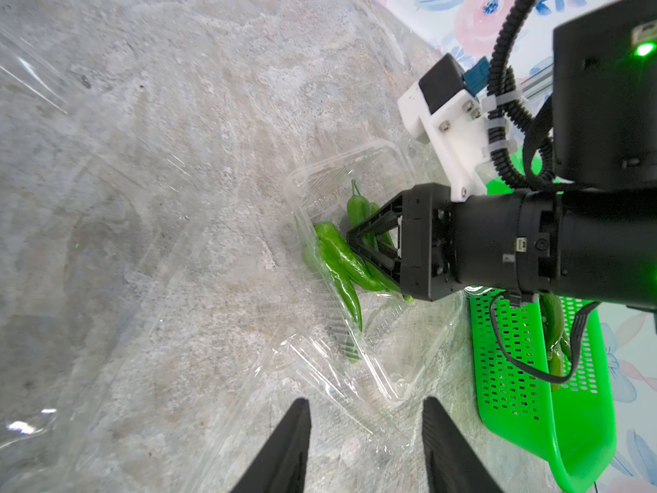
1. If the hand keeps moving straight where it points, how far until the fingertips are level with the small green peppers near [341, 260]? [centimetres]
13.7 cm
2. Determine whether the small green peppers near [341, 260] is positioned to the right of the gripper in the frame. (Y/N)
N
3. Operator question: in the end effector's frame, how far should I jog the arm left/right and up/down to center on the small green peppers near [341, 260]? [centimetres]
2.1 cm left, then 2.1 cm down
